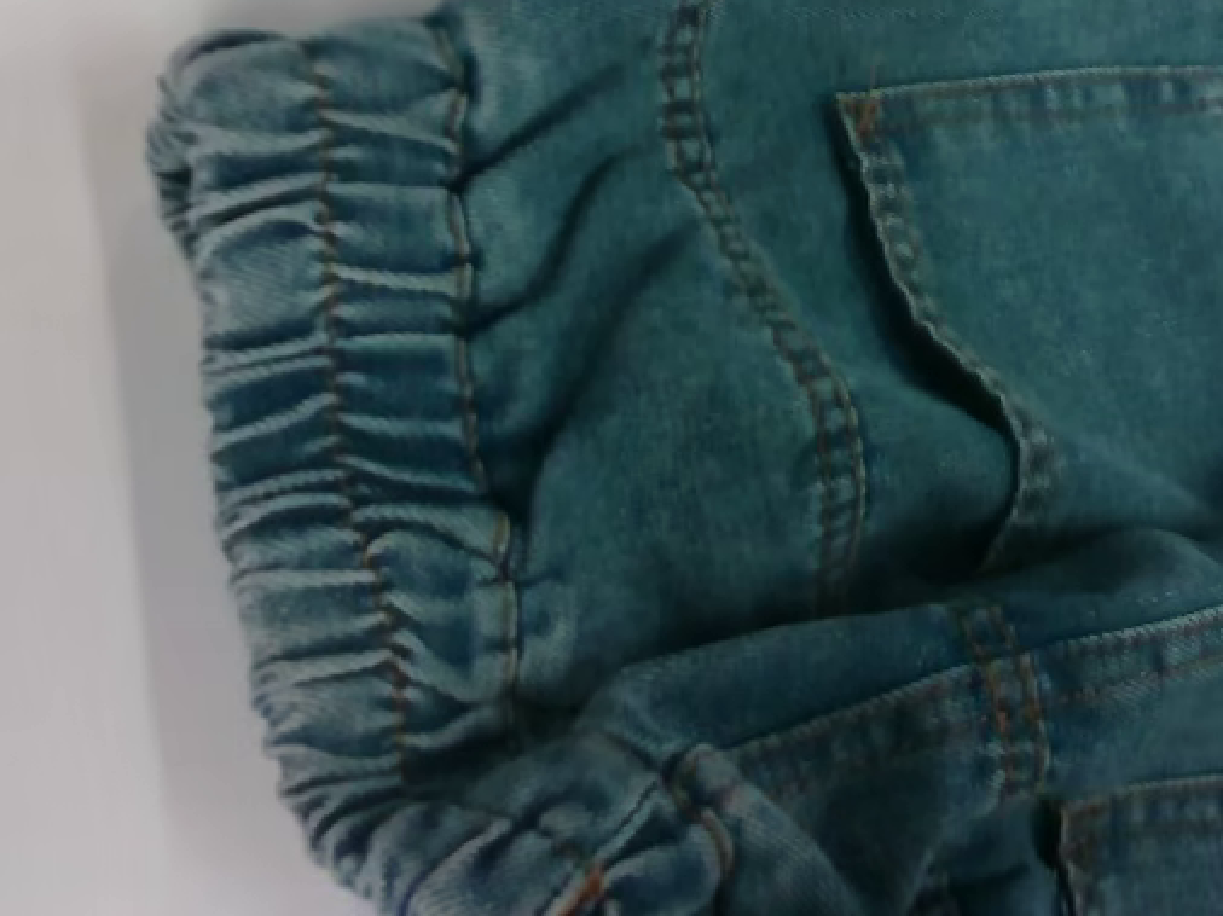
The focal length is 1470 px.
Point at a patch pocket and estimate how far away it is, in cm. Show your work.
Position in the image: (1098, 238)
Opposite edges: (1091, 71), (1132, 487)
Size in pixels = sqrt((1132 - 1091)^2 + (487 - 71)^2) = 418 px
Real size ≈ 8.9 cm
Depth = focal length * real size / size in pixels = 1470 * 8.9 / 418 = 31.3 cm
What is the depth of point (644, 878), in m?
0.203
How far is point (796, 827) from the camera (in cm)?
21.7
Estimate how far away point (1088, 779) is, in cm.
24.6
